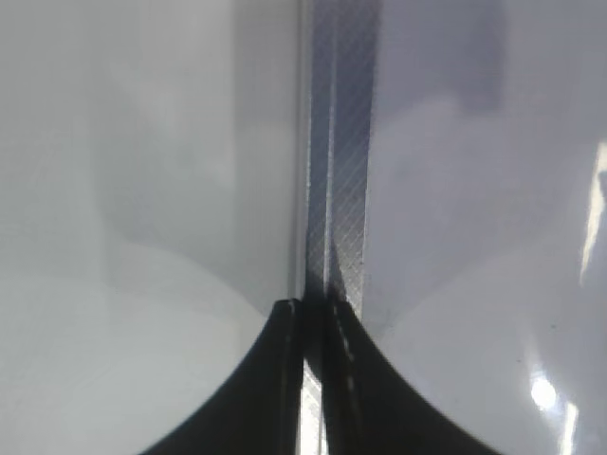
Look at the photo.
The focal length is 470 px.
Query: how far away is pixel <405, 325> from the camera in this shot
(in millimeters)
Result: Depth: 124 mm.
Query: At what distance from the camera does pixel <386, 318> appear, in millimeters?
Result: 122 mm or so.
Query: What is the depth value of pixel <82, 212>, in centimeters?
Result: Estimated at 10.9 cm.
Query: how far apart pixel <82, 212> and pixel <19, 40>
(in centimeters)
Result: Around 3.8 cm, point to point.
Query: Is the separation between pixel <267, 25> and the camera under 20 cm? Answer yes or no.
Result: Yes
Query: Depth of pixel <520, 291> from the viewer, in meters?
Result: It's about 0.129 m away.
